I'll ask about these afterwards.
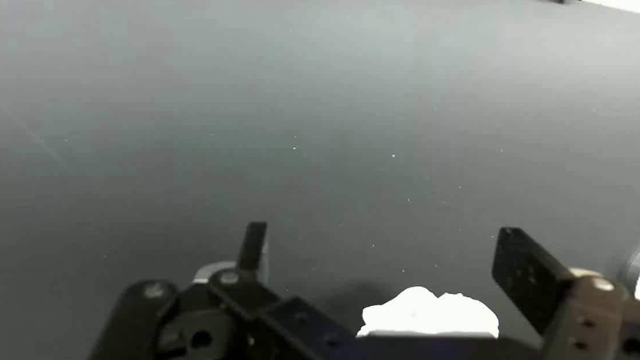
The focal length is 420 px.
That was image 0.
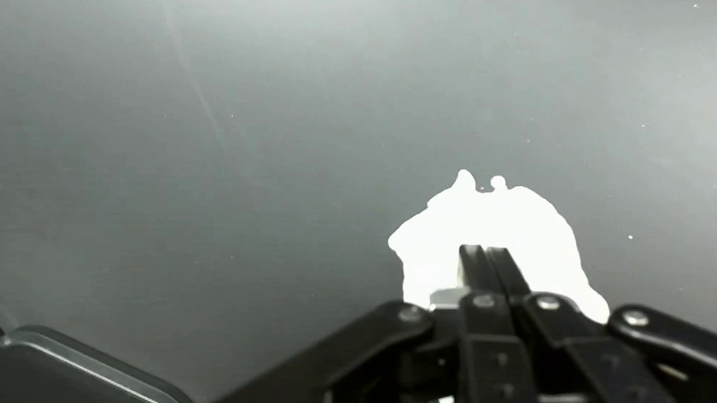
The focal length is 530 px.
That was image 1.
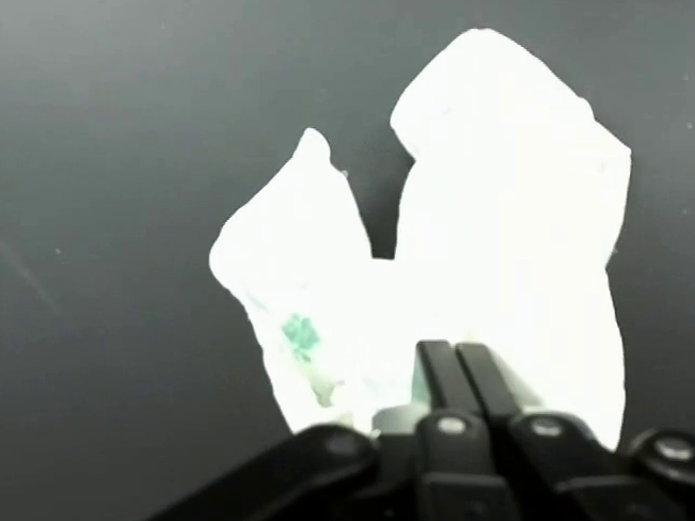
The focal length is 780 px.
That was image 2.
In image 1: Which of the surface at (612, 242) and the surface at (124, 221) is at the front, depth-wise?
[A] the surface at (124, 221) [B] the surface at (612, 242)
B
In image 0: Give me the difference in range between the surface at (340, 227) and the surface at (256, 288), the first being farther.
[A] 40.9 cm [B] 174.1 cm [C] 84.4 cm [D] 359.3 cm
A
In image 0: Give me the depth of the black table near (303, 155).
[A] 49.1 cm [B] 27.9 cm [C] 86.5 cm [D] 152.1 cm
A
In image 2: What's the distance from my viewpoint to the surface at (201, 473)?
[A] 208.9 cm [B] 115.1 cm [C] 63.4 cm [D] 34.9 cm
D
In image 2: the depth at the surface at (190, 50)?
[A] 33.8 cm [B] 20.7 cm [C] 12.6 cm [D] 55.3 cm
A
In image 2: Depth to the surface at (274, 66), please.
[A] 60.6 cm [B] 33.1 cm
B
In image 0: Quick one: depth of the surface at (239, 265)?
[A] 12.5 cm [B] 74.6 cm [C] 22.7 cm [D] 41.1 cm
A
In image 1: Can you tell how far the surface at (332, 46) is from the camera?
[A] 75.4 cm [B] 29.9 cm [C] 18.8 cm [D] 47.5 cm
D
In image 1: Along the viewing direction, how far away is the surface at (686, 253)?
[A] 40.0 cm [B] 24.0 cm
A
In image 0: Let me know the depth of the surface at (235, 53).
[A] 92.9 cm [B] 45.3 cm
B
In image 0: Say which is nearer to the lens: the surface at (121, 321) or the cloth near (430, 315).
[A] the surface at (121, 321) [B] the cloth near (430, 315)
A
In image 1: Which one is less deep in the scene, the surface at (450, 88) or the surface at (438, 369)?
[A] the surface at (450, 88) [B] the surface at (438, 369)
B
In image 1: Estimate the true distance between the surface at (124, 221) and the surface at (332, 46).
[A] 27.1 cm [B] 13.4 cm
A
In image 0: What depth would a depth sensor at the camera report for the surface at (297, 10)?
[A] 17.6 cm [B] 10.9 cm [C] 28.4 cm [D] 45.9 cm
D
